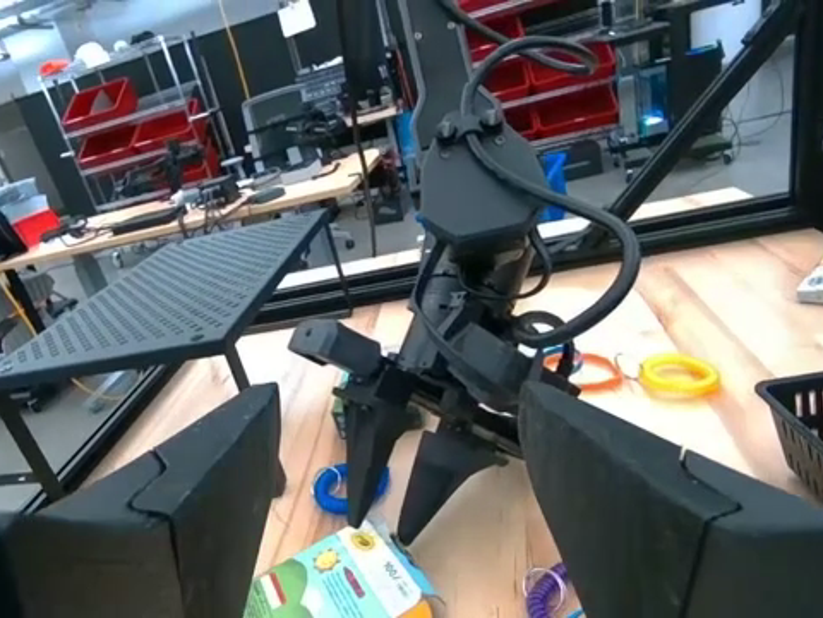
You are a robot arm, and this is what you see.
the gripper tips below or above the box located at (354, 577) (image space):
above
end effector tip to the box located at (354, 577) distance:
8.9 in
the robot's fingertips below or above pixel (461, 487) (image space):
above
